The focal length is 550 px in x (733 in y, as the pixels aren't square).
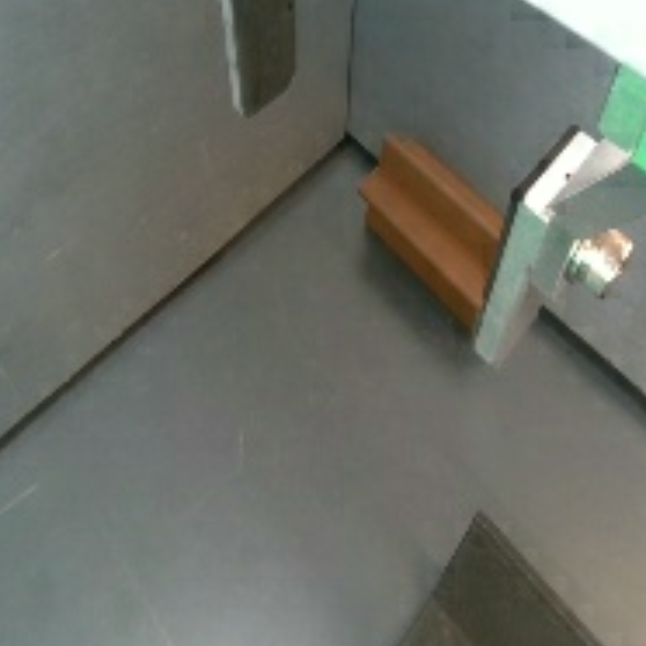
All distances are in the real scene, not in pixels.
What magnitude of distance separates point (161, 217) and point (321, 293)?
0.11m

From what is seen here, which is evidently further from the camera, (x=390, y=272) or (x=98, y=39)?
(x=390, y=272)

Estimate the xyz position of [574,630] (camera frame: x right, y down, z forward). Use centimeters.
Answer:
(10.6, 9.7, 22.9)

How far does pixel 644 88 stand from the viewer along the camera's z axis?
92mm

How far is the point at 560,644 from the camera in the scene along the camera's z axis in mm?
232

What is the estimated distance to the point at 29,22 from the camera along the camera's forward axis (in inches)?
11.67

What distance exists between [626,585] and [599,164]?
0.23m

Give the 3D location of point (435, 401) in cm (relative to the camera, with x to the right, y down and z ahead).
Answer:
(6.6, 3.4, 31.8)

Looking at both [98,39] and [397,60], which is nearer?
[98,39]

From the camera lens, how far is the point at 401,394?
32.0cm

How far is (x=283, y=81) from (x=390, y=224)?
17.1cm

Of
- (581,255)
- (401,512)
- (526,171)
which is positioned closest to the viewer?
(581,255)

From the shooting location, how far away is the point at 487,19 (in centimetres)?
34.8

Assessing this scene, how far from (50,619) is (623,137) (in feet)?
0.95

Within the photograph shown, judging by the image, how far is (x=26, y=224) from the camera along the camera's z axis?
0.994ft

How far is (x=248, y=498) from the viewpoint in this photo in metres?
0.29

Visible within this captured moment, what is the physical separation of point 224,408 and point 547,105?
240mm

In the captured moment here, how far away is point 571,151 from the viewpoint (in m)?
0.11

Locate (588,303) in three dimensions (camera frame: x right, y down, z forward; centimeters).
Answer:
(15.8, -0.9, 31.8)

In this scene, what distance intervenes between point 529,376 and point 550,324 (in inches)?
1.35

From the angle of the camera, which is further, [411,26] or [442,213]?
[411,26]

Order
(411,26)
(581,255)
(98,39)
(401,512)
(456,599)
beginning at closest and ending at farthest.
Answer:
(581,255) → (456,599) → (401,512) → (98,39) → (411,26)

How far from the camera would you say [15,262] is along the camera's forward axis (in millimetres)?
302
